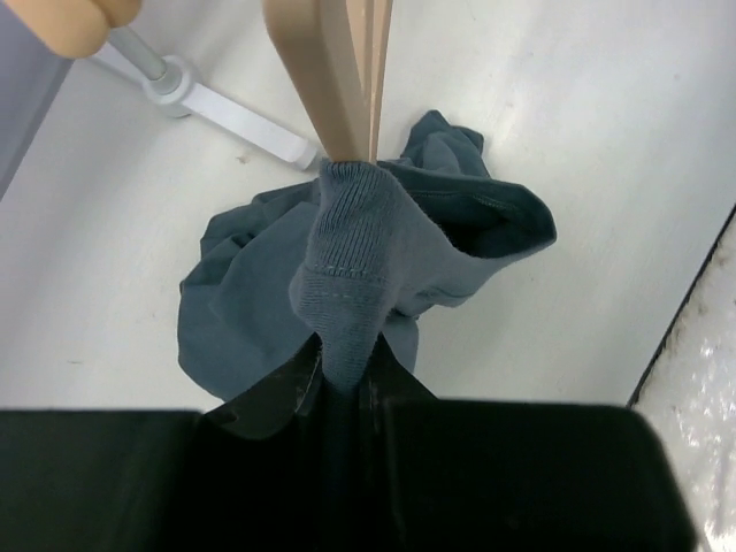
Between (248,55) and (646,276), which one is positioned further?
(248,55)

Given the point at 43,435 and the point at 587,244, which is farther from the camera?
the point at 587,244

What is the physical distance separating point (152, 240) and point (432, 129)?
321 millimetres

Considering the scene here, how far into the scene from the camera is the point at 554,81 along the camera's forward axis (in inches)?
16.82

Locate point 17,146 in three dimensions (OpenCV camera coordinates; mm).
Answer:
(-418, -165, 537)

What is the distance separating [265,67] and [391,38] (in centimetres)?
13.9

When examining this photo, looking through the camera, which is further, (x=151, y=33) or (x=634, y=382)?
(x=151, y=33)

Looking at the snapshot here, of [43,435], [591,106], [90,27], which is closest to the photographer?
[43,435]

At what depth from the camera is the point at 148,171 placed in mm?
499

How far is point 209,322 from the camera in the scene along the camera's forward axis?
418 mm

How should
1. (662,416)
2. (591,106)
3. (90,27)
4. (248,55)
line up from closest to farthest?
1. (90,27)
2. (662,416)
3. (591,106)
4. (248,55)

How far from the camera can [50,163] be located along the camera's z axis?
52.5 centimetres

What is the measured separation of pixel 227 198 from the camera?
47.9 centimetres

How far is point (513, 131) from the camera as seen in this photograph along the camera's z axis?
0.431 metres

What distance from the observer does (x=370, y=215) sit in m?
0.091

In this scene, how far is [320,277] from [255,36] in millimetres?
490

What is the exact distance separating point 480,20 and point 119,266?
0.462 meters

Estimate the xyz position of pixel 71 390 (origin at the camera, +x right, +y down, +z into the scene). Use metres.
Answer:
(-0.325, 0.120, 0.495)

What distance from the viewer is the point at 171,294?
1.582 ft

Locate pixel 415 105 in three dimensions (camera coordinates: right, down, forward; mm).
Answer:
(52, -178, 450)

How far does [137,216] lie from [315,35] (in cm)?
50.2

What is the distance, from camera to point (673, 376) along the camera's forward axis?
38.9 cm

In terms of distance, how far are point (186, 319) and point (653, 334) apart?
0.426 meters
